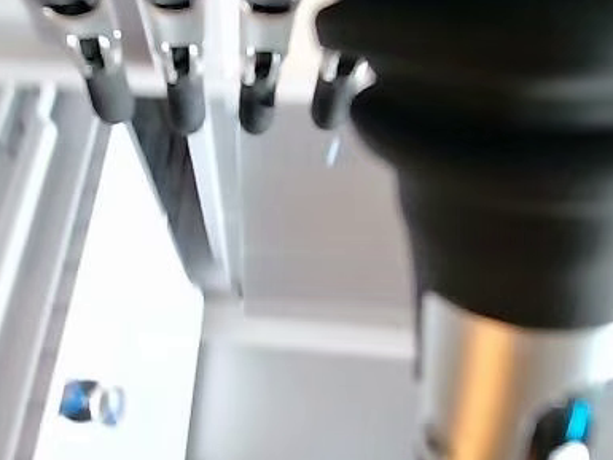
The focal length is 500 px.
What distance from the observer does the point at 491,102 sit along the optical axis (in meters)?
0.07

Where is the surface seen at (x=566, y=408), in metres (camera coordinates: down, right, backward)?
(0.032, 0.046, -0.093)

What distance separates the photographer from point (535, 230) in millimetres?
74

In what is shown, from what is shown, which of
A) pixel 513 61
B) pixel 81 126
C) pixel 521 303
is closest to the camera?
pixel 513 61

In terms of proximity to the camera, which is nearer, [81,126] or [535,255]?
[535,255]

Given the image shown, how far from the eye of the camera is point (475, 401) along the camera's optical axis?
98 mm

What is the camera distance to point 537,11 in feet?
0.19

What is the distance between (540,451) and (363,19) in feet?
0.28

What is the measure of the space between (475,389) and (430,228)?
36 mm

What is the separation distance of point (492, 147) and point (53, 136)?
424mm

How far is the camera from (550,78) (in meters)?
0.06

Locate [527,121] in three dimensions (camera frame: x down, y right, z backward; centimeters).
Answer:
(-1.3, 2.6, -6.5)

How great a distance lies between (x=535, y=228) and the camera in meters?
0.07

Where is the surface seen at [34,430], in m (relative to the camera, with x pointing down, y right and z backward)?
(0.117, -0.159, -0.271)

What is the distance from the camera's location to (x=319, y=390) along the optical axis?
1015 mm

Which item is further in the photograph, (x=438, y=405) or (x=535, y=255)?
(x=438, y=405)

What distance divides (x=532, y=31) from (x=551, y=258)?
0.03 meters

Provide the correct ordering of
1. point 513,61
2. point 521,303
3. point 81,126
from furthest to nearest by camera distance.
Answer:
point 81,126 → point 521,303 → point 513,61

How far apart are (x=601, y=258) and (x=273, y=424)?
1.01 m

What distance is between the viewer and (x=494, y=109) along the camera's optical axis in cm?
6.5

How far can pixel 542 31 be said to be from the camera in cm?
5.7
